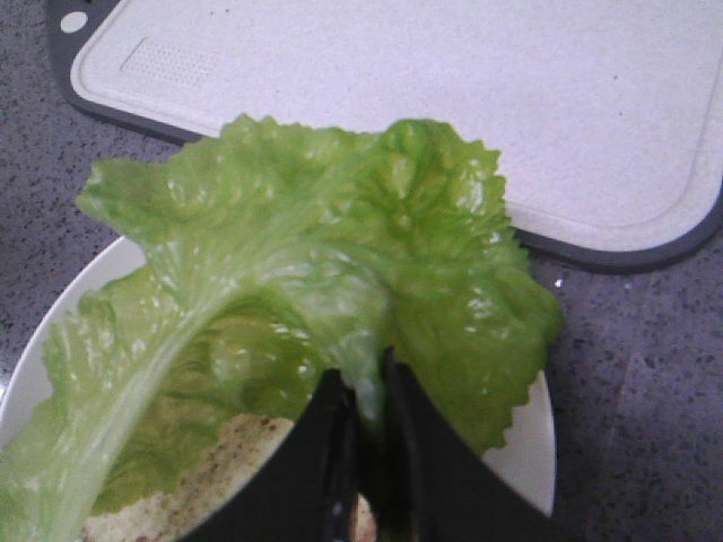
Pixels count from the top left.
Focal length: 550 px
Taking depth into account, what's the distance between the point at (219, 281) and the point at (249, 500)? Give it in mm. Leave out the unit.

68

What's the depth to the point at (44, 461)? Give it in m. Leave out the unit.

0.137

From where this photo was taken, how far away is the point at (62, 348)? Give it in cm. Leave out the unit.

14.0

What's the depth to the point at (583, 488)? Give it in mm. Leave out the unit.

174

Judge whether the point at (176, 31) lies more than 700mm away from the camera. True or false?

False.

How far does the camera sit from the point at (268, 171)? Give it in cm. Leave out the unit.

14.6

